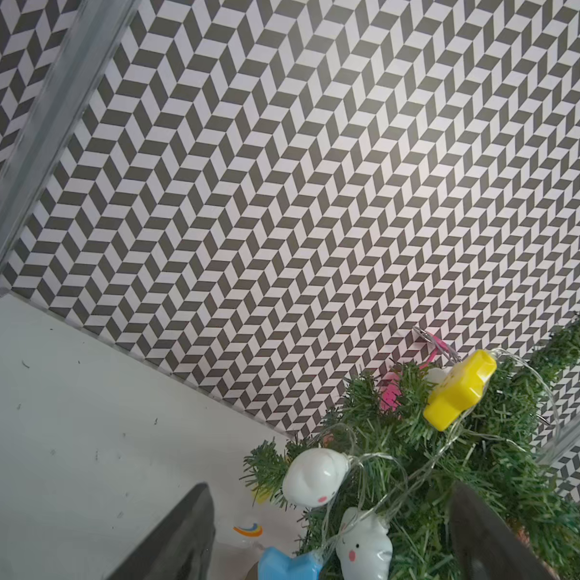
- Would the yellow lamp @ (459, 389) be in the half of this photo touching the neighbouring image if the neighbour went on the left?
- No.
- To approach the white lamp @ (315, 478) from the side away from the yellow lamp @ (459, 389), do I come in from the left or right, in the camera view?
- Left.
